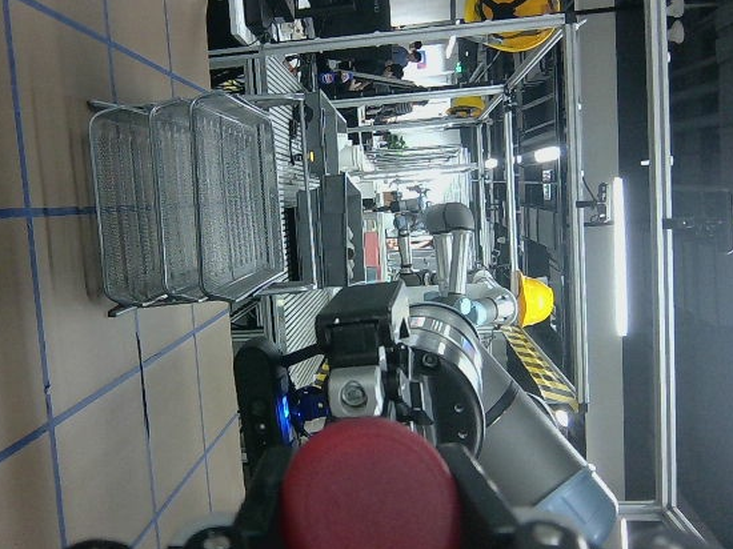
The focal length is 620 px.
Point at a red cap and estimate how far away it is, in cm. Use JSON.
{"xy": [368, 492], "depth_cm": 11.1}
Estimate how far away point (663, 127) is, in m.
1.473
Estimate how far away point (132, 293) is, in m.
0.828
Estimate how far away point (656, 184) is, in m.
1.499
